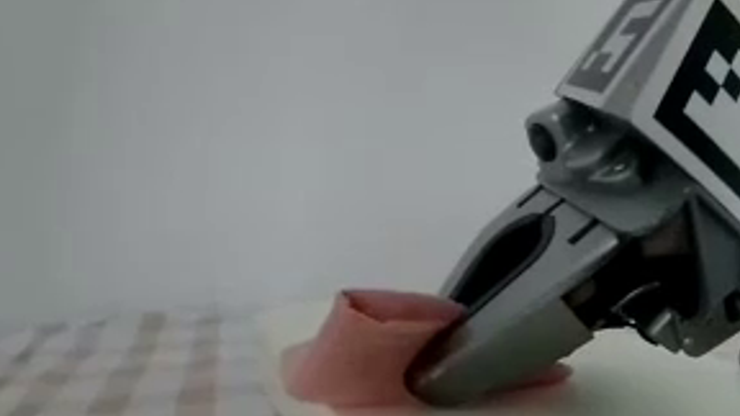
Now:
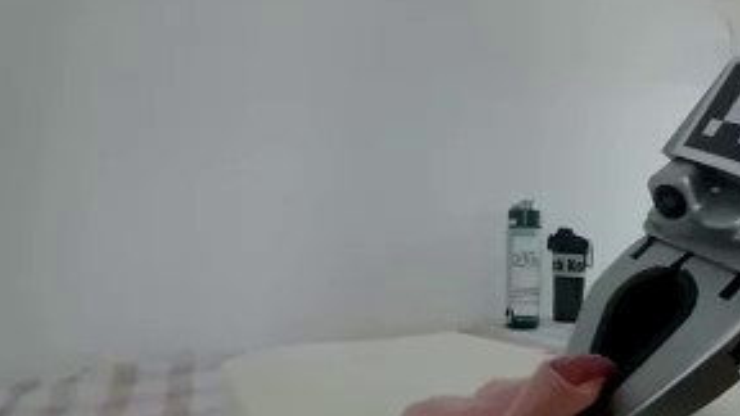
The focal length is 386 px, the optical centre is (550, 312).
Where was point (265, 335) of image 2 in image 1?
[292, 293]
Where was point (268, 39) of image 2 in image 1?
[311, 2]
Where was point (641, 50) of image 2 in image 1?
hidden
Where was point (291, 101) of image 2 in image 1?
[331, 64]
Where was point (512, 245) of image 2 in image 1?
hidden
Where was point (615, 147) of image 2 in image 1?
hidden
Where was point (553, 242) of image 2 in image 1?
hidden
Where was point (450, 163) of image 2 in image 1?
[484, 135]
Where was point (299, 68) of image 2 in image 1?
[340, 32]
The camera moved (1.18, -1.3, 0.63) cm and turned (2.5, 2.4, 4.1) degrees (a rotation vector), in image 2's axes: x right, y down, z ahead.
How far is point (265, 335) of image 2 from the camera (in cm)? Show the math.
Same point in image 1: (292, 293)
Lens distortion: too large to triangulate
Depth by eye ≈ 52.4 cm
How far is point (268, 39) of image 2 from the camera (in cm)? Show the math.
Same point in image 1: (311, 2)
Lens distortion: too large to triangulate
Depth by eye ≈ 44.0 cm
